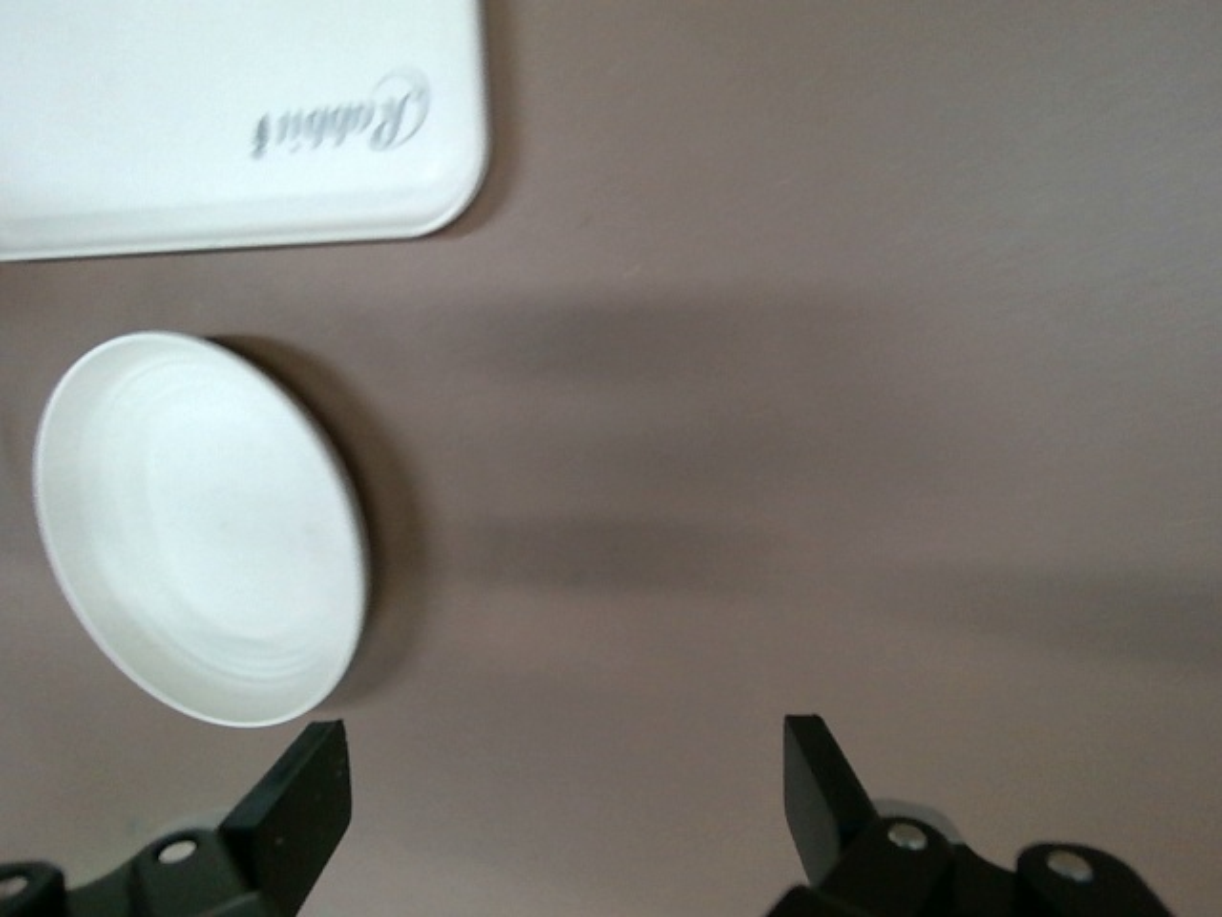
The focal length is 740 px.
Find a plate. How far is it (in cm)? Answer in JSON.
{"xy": [201, 526], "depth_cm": 37.1}
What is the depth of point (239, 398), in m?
0.338
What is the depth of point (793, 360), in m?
0.261
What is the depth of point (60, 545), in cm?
38.7
